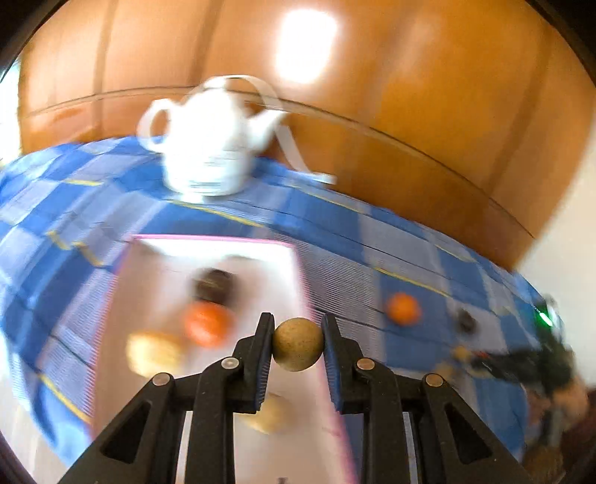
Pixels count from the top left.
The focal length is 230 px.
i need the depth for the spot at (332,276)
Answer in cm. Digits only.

29.5

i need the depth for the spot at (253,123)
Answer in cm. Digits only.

30.8

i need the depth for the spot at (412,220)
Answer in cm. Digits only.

53.1

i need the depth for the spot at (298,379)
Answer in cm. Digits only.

18.3

